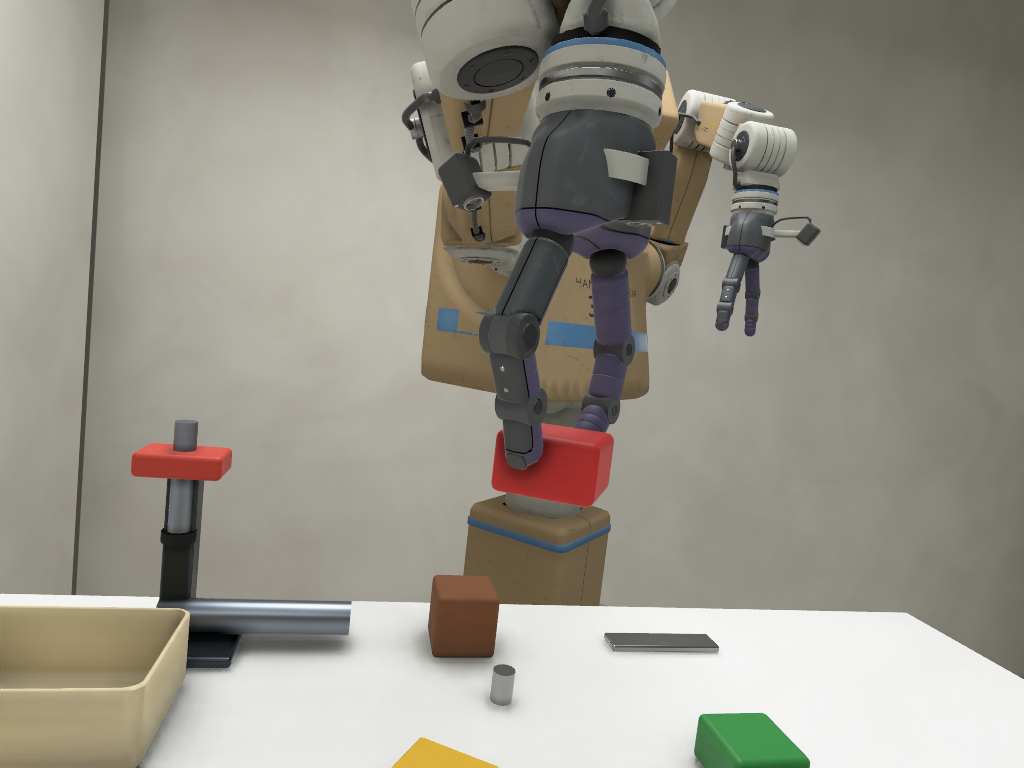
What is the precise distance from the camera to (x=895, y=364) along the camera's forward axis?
2.296 m

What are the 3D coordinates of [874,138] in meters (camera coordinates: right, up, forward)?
(1.206, 0.817, 2.187)

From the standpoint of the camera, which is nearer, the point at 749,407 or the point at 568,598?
the point at 568,598

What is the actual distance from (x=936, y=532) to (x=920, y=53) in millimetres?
1670

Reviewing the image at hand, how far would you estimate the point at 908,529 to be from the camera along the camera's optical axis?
93.77 inches

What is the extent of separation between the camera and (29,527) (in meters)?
1.463

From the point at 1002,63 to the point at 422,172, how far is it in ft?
6.665

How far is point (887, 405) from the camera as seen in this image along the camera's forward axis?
2.308 m

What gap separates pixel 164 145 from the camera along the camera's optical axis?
176.5 cm

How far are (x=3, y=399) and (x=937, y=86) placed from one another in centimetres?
280.5

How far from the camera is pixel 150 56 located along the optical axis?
173.6 cm

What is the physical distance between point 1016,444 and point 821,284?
103.0 centimetres

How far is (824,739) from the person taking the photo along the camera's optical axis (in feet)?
1.525

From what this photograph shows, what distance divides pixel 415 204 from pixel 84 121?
817 mm

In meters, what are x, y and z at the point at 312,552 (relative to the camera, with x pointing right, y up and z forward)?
(-0.595, -0.503, 1.960)

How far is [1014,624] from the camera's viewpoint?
99.51 inches

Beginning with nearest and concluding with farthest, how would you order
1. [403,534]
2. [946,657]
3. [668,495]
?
[946,657] → [403,534] → [668,495]

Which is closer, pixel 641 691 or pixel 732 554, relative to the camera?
pixel 641 691

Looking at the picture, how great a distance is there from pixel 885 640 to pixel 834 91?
2.037 metres

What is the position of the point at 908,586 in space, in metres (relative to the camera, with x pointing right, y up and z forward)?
(1.453, -0.742, 2.409)

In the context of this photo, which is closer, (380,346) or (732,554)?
(380,346)

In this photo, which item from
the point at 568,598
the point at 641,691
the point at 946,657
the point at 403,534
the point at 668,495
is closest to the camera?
the point at 641,691

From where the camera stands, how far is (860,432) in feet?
7.538
